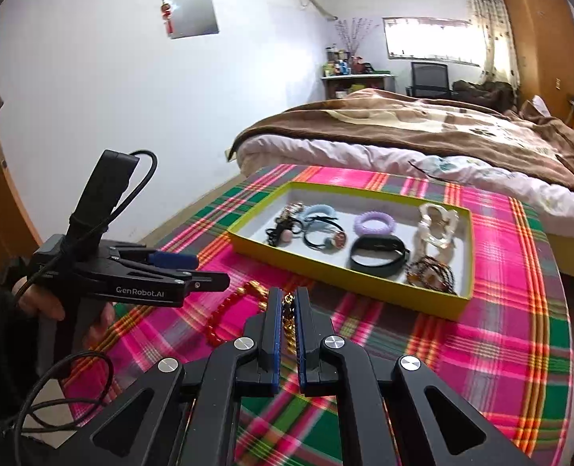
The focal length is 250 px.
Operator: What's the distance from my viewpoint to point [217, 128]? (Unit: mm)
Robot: That's 1518 mm.
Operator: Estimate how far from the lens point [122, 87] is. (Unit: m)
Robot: Roughly 0.922 m from the viewpoint.
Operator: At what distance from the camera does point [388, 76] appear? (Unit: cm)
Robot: Looks like 202.7 cm.
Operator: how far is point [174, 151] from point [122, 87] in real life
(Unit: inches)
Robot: approx 21.0 in
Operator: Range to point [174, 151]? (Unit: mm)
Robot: The camera is 1321 mm from point [174, 151].
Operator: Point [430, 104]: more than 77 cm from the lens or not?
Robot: yes
